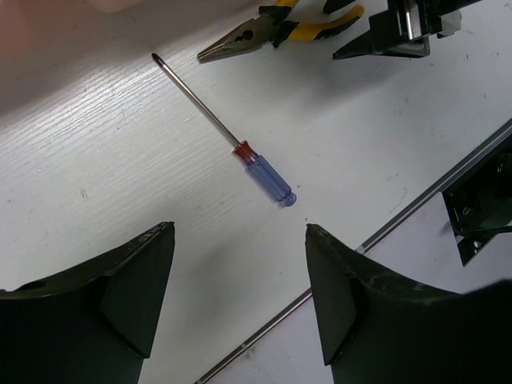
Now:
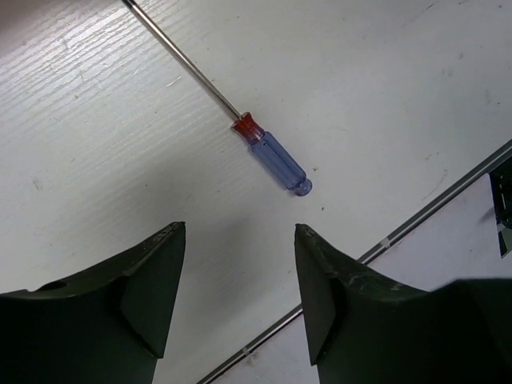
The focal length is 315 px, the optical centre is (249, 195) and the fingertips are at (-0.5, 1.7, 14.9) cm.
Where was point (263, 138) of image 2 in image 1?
[257, 160]
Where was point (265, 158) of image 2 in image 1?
[259, 175]
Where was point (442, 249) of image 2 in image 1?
[410, 257]
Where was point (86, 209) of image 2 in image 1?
[118, 215]
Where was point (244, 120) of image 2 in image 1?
[242, 146]
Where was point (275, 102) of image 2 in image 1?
[266, 134]
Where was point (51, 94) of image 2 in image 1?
[100, 126]
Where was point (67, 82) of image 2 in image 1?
[112, 118]
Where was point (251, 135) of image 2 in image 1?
[248, 158]
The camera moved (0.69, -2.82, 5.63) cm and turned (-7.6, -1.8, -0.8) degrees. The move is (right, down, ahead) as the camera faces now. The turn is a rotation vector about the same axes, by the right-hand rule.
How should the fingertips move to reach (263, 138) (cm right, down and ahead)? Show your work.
In image 1: (257, 160)
Lens distortion: small
Without the rotation = (257, 160) rotated by (7.6, 1.8, 0.8) degrees = (268, 117)
Parallax in y = 117 - 138 = -21 px
Pixels from centre = 117 - 195 = -78 px
Depth = (focal length × move down - pixels from centre × move ahead) / parallax = (315 × (-2.82) - (-78) × 5.63) / (-21) = (-888.3 - (-439.14)) / (-21) = -449.16 / (-21) = 21.4 cm
Right of the camera = (x - centre x) × depth / focal length = (263 - 249) × 21.4 / 315 = 1.0 cm
Down from the camera = (y - centre y) × depth / focal length = (138 - 195) × 21.4 / 315 = -3.9 cm
Offset = (right, down, depth) - fingertips = (1.0, -3.9, 21.4) - (-0.5, 1.7, 14.9) = (1.5, -5.6, 6.5) cm
Between the fingers? no
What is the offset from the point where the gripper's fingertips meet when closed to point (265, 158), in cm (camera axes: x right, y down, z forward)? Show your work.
In image 1: (259, 175)
Lens distortion: small
Without the rotation = (259, 175) rotated by (7.6, 1.8, 0.8) degrees = (270, 133)
Parallax in y = 133 - 158 = -25 px
Pixels from centre = 133 - 195 = -62 px
Depth = (focal length × move down - pixels from centre × move ahead) / parallax = (315 × (-2.82) - (-62) × 5.63) / (-25) = (-888.3 - (-349.06)) / (-25) = -539.24 / (-25) = 21.6 cm
Right of the camera = (x - centre x) × depth / focal length = (265 - 249) × 21.6 / 315 = 1.1 cm
Down from the camera = (y - centre y) × depth / focal length = (158 - 195) × 21.6 / 315 = -2.5 cm
Offset = (right, down, depth) - fingertips = (1.1, -2.5, 21.6) - (-0.5, 1.7, 14.9) = (1.6, -4.2, 6.7) cm
Between the fingers? no
